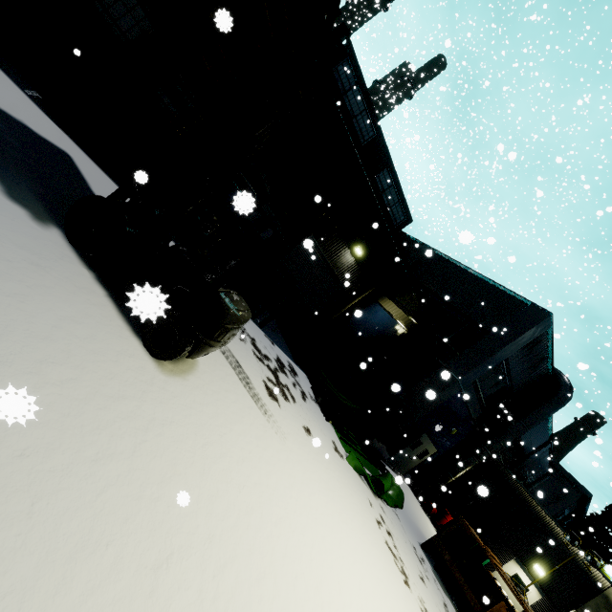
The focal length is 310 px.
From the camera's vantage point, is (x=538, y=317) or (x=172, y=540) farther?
(x=538, y=317)

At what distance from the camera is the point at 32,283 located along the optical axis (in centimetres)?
291

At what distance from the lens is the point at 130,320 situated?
3.94 metres

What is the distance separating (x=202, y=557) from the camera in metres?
2.63

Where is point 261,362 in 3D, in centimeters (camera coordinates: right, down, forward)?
(-114, 146, 786)

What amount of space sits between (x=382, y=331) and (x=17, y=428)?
1707 cm

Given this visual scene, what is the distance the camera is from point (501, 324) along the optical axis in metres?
14.4

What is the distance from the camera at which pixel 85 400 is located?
8.54 feet

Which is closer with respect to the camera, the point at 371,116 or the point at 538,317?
the point at 538,317

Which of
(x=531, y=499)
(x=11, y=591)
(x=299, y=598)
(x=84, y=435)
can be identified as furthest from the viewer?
(x=531, y=499)

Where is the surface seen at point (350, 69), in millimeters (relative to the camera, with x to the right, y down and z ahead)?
(2246, -11952, 15453)

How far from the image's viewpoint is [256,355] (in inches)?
312

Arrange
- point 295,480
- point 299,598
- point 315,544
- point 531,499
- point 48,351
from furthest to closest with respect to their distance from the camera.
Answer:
point 531,499, point 295,480, point 315,544, point 299,598, point 48,351

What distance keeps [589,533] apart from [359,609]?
1451 inches

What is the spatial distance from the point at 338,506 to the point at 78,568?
212 inches

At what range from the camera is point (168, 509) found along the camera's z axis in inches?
104

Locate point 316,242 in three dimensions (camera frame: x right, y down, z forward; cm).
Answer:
(58, -337, 1620)

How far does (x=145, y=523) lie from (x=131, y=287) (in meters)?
2.60

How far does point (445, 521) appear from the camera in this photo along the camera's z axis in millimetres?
16391

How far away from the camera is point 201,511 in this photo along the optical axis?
294cm

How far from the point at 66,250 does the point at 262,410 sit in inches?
159

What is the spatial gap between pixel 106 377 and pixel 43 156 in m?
4.08

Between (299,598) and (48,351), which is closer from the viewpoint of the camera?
(48,351)
